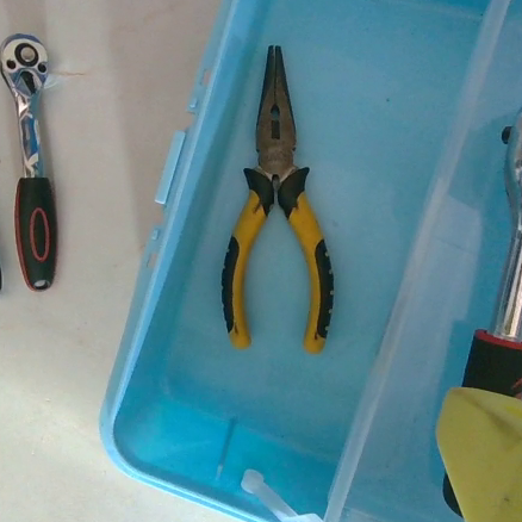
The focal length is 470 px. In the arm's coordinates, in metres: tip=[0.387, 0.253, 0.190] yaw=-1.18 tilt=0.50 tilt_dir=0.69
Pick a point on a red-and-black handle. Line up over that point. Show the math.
Red-and-black handle: at (497, 366)
Spot straight below the gripper: (251, 309)
Gap right in the image ≈ 0.088 m
Gap up in the image ≈ -0.006 m
Image right, in the arm's axes = (cos(yaw), sin(yaw)) = (cos(-1.18), sin(-1.18)) = (0.381, -0.925)
Image up, in the arm's axes = (-sin(yaw), cos(yaw)) = (0.925, 0.381)
Move = gap right × image right + gap up × image up = 0.088 × (0.381, -0.925) + (-0.006) × (0.925, 0.381) = (0.028, -0.084) m
Goal = tip + move = (0.387, 0.253) + (0.028, -0.084) = (0.415, 0.169) m
Distance to move = √(0.028² + (-0.084)²) = 0.089 m
Lined up before moving (within 0.02 m)? 0.089 ≥ 0.02, so no
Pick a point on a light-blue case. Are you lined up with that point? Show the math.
Light-blue case: at (178, 353)
Spot straight below the gripper: (251, 309)
Gap right in the image ≈ -0.042 m
Gap up in the image ≈ -0.027 m
Image right, in the arm's axes = (cos(yaw), sin(yaw)) = (cos(-1.18), sin(-1.18)) = (0.381, -0.925)
Image up, in the arm's axes = (-sin(yaw), cos(yaw)) = (0.925, 0.381)
Move = gap right × image right + gap up × image up = -0.042 × (0.381, -0.925) + (-0.027) × (0.925, 0.381) = (-0.041, 0.029) m
Goal = tip + move = (0.387, 0.253) + (-0.041, 0.029) = (0.346, 0.282) m
Distance to move = √((-0.041)² + 0.029²) = 0.050 m
Lined up (within 0.02 m)? 0.050 ≥ 0.02, so no
